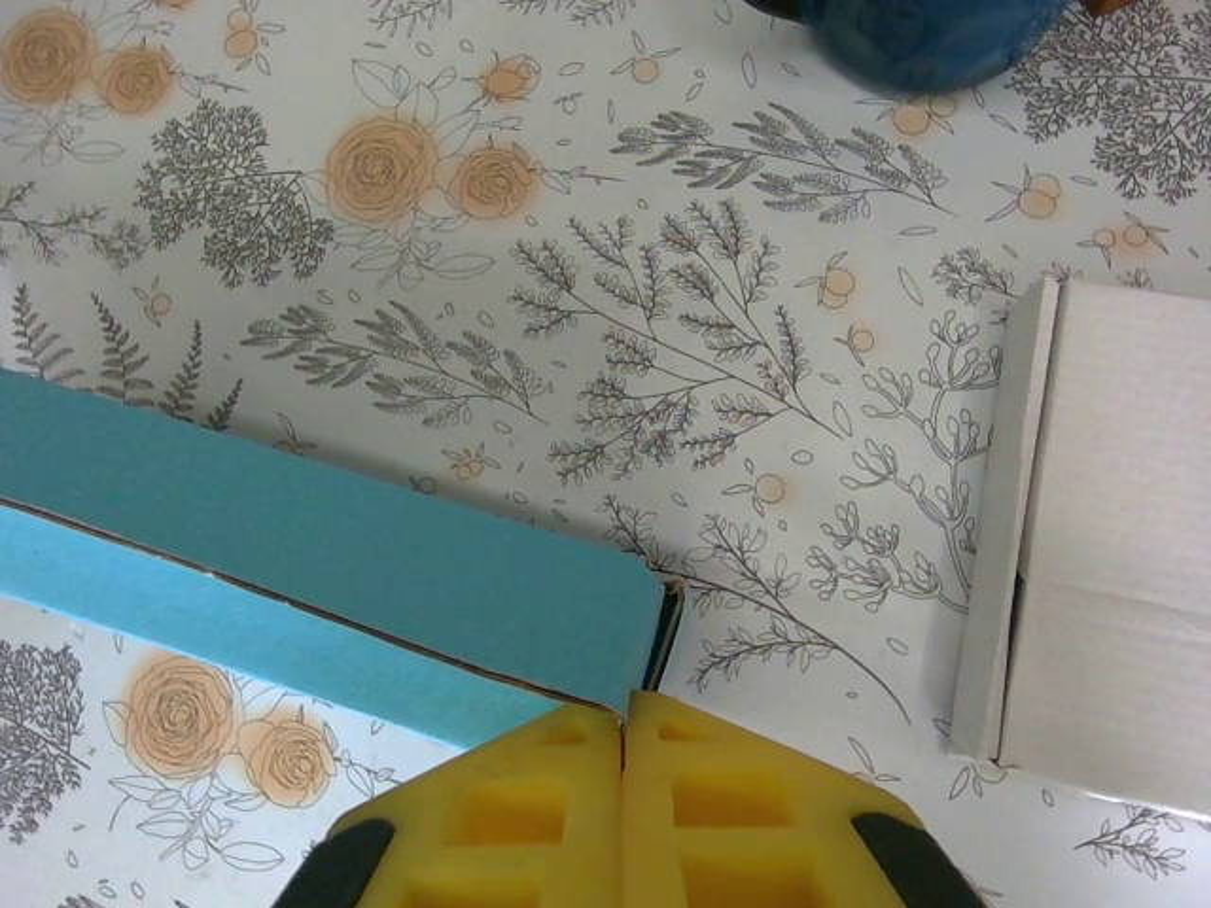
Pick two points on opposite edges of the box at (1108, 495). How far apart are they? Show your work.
Physical size ≈ 12.8 cm
Opposite edges: (1079, 786), (1129, 288)
Size in the image = √((1129 − 1079)² + (786 − 288)²) = 501 px
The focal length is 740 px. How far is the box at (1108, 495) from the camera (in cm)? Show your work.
Depth = focal length × physical size / size in the image = 740 × 12.8 / 501 = 18.9 cm
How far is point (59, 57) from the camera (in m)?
0.280
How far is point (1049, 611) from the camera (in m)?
0.184
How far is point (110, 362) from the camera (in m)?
0.259
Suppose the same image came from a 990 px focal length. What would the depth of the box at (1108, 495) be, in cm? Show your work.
Depth = focal length × physical size / size in the image = 990 × 12.8 / 501 = 25.3 cm
